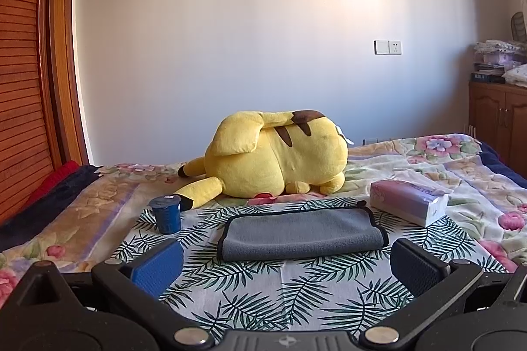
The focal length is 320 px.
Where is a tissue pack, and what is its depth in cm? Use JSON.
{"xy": [409, 202], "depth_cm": 60.8}
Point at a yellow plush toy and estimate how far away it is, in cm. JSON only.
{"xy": [280, 158], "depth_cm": 83.2}
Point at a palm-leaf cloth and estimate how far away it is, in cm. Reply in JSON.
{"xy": [267, 292], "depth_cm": 43.7}
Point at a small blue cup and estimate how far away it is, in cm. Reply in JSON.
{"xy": [166, 214], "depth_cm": 60.3}
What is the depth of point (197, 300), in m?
0.414
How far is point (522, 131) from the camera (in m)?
1.345
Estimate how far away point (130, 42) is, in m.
1.634
